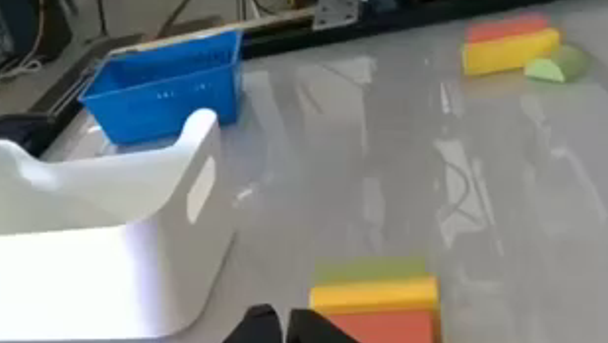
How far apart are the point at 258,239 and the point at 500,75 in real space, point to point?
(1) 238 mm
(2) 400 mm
(1) 238 mm
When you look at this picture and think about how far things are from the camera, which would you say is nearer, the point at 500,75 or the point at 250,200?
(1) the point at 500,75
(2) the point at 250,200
(2) the point at 250,200
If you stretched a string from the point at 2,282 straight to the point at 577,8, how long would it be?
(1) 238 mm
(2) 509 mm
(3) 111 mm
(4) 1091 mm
(2) 509 mm
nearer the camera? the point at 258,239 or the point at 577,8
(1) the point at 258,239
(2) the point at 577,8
(1) the point at 258,239
